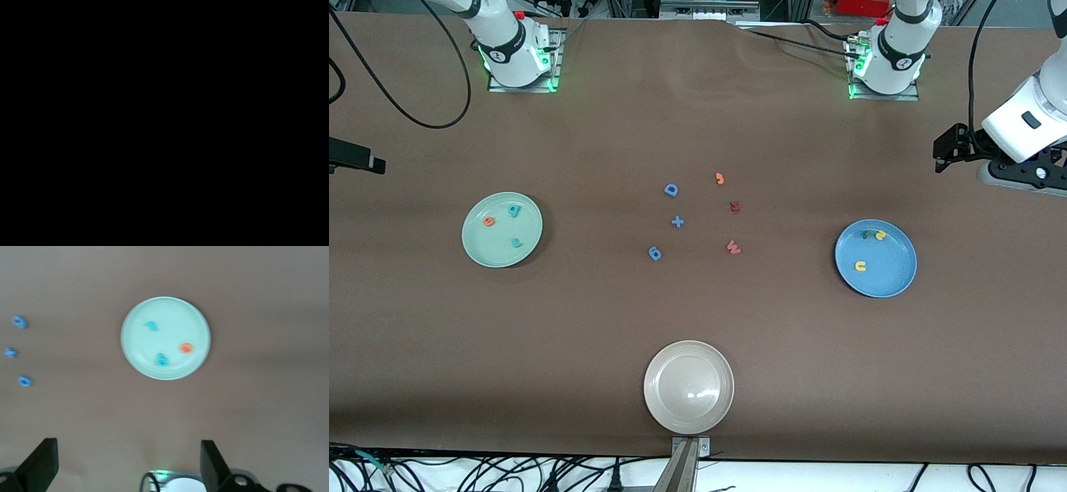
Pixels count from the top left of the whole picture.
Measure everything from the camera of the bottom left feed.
Query: State whether the green plate near x=165, y=311 appears left or right of the gripper.
Result: right
Query: Measured only along the gripper's pointing direction, how far away from the fingertips is the green plate near x=165, y=311?
Result: 40.6 centimetres
